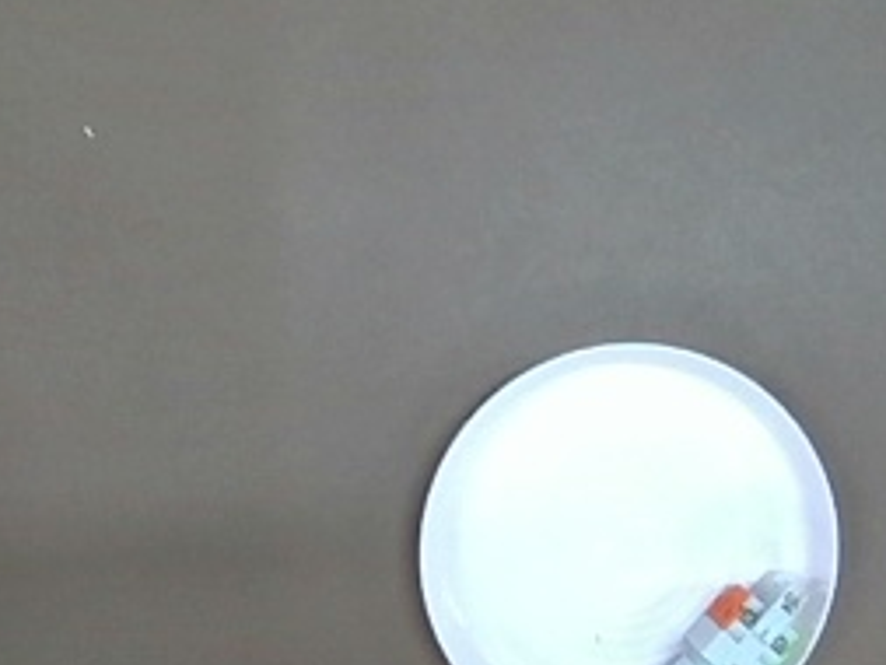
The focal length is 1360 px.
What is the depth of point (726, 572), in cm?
61.1
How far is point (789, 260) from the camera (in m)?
0.600
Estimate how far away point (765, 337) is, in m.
0.603
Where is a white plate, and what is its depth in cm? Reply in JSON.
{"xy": [632, 481], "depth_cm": 60.7}
